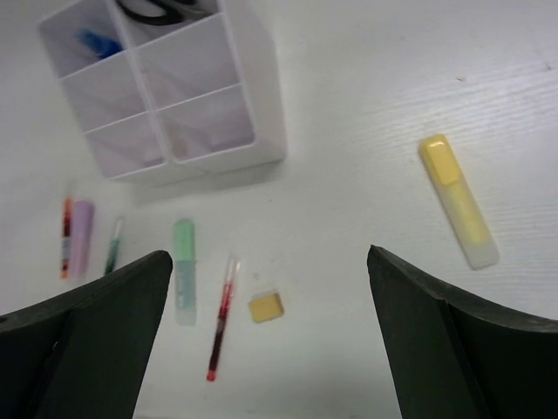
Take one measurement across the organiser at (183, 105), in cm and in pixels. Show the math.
Physical size ≈ 21.6 cm
Opposite edges: (67, 99), (276, 70)
Size in pixels = sqrt((276 - 67)^2 + (99 - 70)^2) = 211 px
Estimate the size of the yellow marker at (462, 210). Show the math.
Physical size ≈ 11.9 cm
Opposite edges: (430, 138), (487, 265)
Size in pixels = sqrt((487 - 430)^2 + (265 - 138)^2) = 139 px
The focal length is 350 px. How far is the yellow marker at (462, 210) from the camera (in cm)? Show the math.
Distance = focal length * physical size / size in pixels = 350 * 11.9 / 139 = 30.0 cm
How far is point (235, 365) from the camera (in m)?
0.376
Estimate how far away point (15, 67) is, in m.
0.561
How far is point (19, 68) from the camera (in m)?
0.556
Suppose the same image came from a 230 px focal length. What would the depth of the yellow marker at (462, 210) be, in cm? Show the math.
Distance = focal length * physical size / size in pixels = 230 * 11.9 / 139 = 19.7 cm
